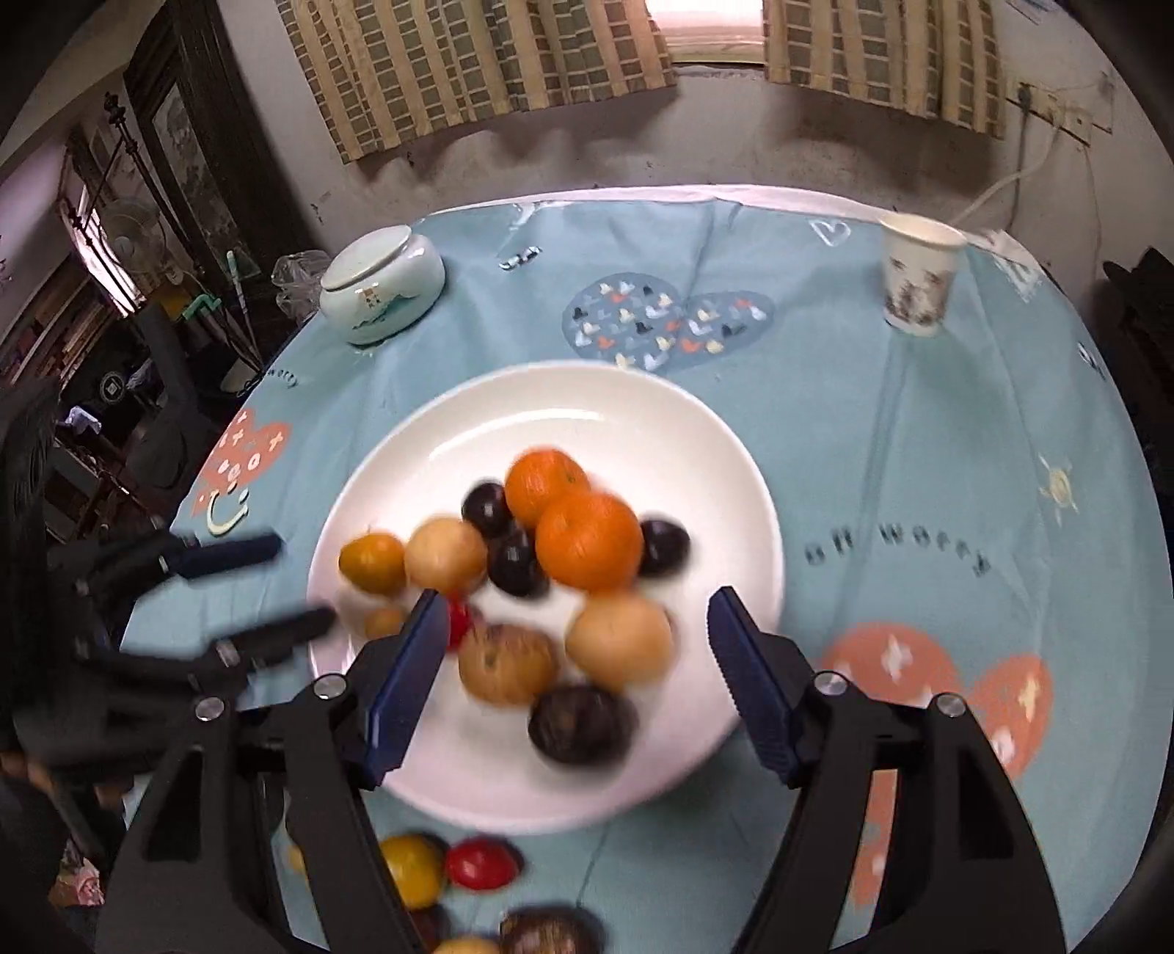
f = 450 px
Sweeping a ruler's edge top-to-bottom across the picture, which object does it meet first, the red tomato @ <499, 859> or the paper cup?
The paper cup
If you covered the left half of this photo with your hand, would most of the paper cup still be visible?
Yes
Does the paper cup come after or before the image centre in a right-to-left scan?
Before
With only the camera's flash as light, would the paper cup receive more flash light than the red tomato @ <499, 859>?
No
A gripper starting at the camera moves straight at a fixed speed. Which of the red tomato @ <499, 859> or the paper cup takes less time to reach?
The red tomato
